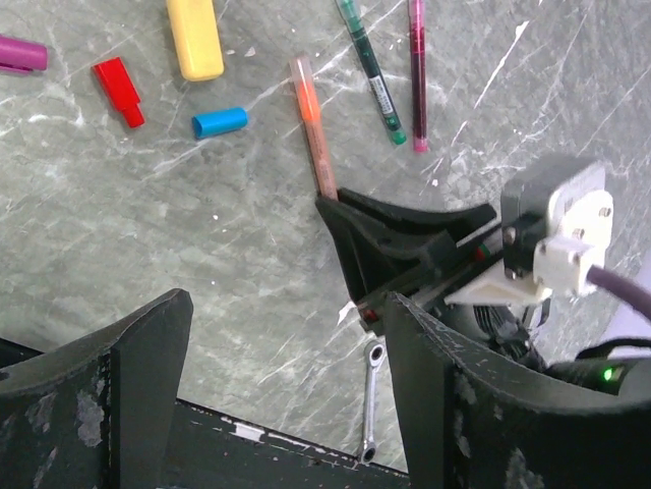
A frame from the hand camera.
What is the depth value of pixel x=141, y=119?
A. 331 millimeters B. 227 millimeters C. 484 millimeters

B.

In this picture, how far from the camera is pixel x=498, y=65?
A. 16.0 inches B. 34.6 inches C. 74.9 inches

A.

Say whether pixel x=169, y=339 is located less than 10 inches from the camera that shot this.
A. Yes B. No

A.

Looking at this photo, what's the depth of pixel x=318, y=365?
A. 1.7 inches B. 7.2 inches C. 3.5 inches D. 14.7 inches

D.

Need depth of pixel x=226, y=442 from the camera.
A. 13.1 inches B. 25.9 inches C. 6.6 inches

A.

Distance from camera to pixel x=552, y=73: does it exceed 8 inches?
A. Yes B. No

A.

